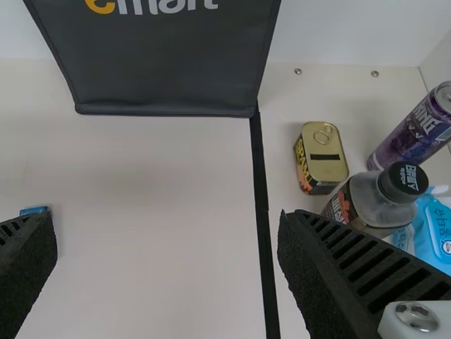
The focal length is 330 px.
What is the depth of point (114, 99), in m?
0.516
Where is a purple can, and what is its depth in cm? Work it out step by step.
Pixel: (417, 130)
Opposite edges: (404, 119), (438, 151)
Size in the image = √((438 − 404)² + (151 − 119)²) = 47 px
Physical size ≈ 5.7 cm
Depth = focal length × physical size ÷ size in the image = 330 × 5.7 ÷ 47 = 40.0 cm
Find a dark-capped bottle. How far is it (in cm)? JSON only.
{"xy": [380, 203], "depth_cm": 34.1}
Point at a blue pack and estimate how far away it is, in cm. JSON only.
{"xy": [440, 233], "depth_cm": 37.4}
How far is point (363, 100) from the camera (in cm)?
56.2
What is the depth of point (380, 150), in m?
0.479
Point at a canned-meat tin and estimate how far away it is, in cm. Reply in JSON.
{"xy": [322, 158], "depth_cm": 46.5}
